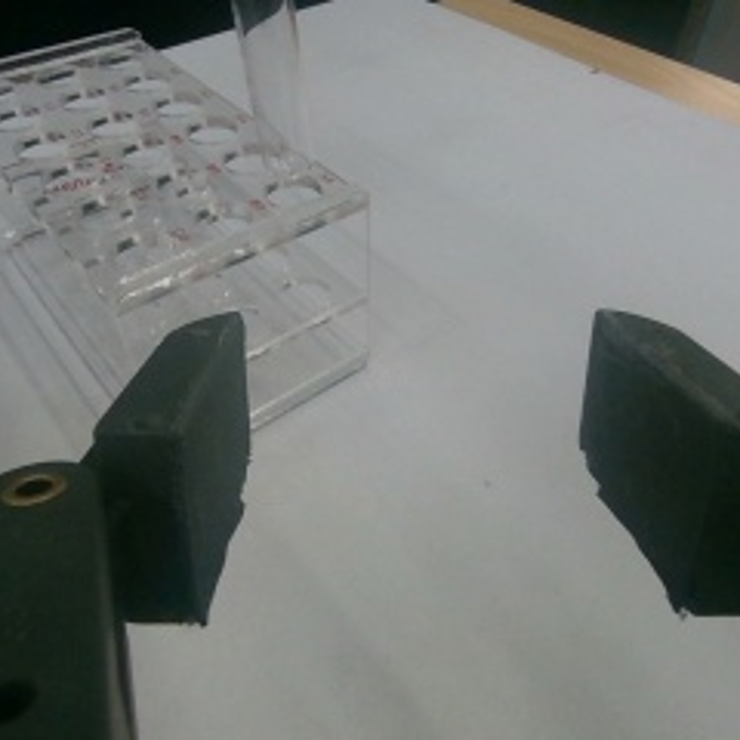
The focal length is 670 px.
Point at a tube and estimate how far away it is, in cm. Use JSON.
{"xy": [269, 60], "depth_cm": 17.0}
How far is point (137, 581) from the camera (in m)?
0.08
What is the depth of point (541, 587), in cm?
18.7
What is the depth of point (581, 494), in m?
0.21
